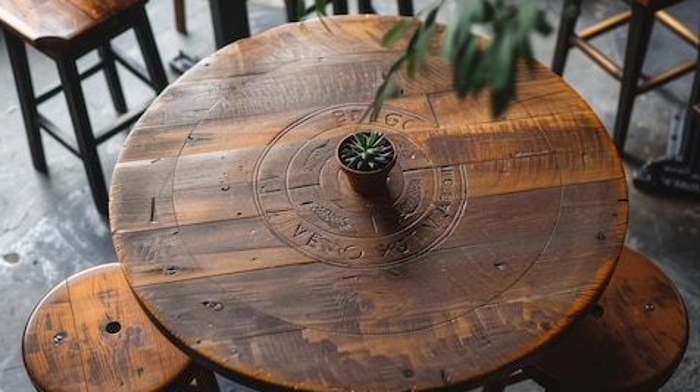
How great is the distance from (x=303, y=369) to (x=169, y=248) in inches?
17.3

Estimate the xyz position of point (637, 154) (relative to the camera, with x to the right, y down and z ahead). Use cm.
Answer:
(110, -16, 364)

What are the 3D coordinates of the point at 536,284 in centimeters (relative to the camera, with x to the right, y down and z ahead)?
(39, 18, 199)

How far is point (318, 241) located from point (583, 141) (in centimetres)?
69

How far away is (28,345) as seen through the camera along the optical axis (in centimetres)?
229

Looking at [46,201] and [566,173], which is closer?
[566,173]

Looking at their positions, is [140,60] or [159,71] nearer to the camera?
[159,71]

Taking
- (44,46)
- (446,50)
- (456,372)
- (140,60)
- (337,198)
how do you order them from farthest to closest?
(140,60), (44,46), (337,198), (456,372), (446,50)

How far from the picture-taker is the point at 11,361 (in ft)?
10.1

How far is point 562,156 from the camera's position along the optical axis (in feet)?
7.35

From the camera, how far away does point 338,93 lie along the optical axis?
2409 millimetres

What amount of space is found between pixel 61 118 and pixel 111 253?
0.76 m

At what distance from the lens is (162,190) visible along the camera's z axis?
2.21m

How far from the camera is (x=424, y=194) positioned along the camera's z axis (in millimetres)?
2192

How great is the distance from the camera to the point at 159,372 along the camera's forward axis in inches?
88.4

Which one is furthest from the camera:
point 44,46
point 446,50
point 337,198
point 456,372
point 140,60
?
point 140,60

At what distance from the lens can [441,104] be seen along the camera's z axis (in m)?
2.38

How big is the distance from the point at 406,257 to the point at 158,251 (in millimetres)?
543

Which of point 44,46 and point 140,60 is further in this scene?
point 140,60

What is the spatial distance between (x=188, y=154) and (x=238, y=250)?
0.32 m

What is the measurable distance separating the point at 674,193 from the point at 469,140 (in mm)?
1496

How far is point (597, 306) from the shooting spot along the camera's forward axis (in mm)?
2320

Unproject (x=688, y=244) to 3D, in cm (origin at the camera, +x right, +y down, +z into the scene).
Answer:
(119, 17, 333)
